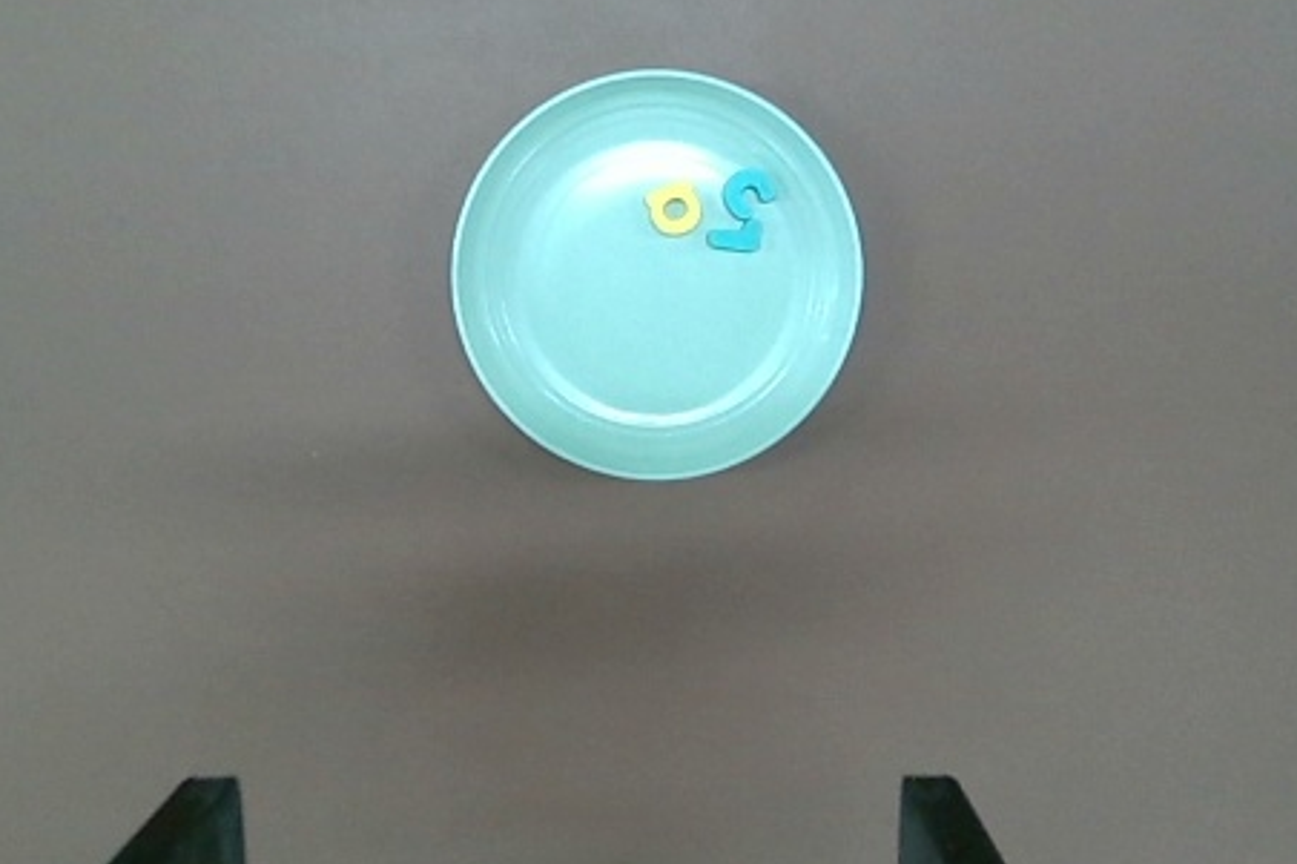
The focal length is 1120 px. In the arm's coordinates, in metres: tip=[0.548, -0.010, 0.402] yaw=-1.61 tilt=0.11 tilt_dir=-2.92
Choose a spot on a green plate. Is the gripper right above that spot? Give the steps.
Green plate: at (658, 239)
Spot straight below the gripper: (603, 351)
Gap right in the image ≈ 0.029 m
Gap up in the image ≈ 0.055 m
Image right, in the arm's axes = (cos(yaw), sin(yaw)) = (cos(-1.61), sin(-1.61)) = (-0.039, -0.999)
Image up, in the arm's axes = (-sin(yaw), cos(yaw)) = (0.999, -0.039)
Move = gap right * image right + gap up * image up = 0.029 * (-0.039, -0.999) + 0.055 * (0.999, -0.039) = (0.054, -0.031) m
New position = tip + move = (0.548, -0.010) + (0.054, -0.031) = (0.602, -0.041) m
Length of the move = sqrt(0.054^2 + (-0.031)^2) = 0.062 m
Lined up (within 0.02 m)? 0.062 >= 0.02, so no
